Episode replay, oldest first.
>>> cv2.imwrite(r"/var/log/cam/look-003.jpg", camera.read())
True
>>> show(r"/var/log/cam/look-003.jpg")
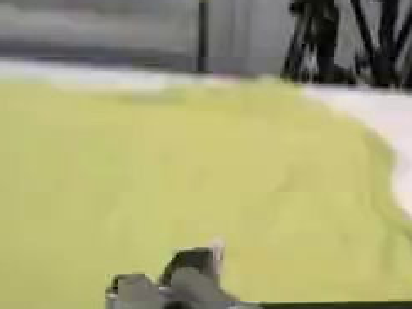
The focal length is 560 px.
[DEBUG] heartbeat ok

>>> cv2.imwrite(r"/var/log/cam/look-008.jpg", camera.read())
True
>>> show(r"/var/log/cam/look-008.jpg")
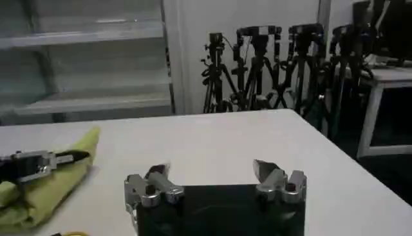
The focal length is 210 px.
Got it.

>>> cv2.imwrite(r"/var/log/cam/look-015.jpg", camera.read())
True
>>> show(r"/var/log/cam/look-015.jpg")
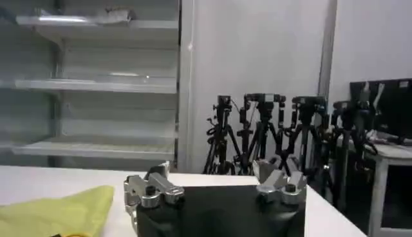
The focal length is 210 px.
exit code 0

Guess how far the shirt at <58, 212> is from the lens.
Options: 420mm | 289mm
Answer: 420mm
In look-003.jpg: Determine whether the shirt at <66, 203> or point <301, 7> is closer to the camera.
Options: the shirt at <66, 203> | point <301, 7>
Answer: the shirt at <66, 203>
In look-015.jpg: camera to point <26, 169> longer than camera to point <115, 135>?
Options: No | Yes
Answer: No
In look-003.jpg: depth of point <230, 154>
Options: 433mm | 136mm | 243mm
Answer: 433mm
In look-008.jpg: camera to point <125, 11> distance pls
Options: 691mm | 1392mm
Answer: 1392mm
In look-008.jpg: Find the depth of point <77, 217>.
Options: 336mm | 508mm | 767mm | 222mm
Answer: 336mm
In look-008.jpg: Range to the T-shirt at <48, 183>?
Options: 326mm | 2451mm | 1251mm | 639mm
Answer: 326mm
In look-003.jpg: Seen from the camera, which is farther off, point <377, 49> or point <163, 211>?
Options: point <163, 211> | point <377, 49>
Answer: point <377, 49>
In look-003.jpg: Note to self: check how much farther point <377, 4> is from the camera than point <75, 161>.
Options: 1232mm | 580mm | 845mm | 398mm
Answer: 845mm
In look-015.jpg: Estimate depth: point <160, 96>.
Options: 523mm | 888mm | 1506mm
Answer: 1506mm
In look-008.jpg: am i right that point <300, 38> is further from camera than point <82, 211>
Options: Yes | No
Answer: Yes
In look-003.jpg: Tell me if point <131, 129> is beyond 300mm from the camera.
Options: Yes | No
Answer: Yes
